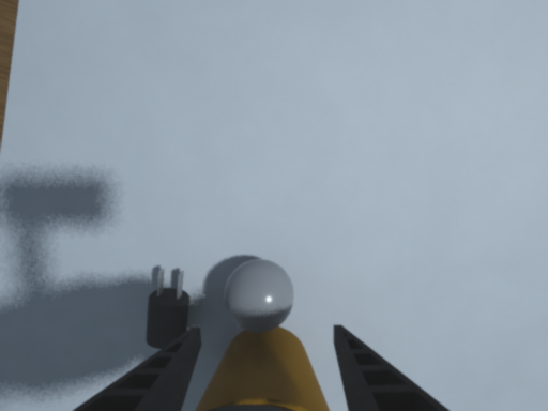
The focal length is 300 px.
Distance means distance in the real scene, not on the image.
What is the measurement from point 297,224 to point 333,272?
4.2cm

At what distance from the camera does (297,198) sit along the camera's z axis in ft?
0.63

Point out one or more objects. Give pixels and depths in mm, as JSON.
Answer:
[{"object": "cup", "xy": [264, 374], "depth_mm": 154}, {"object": "ball", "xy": [259, 295], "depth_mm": 163}, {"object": "charger", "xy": [166, 313], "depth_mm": 186}]

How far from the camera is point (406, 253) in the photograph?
7.87 inches

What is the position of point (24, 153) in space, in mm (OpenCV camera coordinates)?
(-157, -33, 189)

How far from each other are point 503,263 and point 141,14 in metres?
0.27

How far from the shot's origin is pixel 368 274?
0.667 ft

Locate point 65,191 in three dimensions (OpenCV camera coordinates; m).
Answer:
(-0.134, -0.009, 0.194)

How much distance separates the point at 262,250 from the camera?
0.658ft

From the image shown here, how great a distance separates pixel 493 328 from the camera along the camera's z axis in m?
0.21

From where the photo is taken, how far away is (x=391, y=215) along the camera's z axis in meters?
0.20

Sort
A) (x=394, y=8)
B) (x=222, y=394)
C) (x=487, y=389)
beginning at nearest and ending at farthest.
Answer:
(x=222, y=394) < (x=394, y=8) < (x=487, y=389)

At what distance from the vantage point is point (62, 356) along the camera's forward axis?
21.9 centimetres

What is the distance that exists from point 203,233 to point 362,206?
0.344ft

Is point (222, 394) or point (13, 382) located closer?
point (222, 394)

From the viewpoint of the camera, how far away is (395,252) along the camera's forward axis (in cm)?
20.0

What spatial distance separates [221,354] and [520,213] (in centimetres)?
22.4

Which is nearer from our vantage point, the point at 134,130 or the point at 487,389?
the point at 134,130
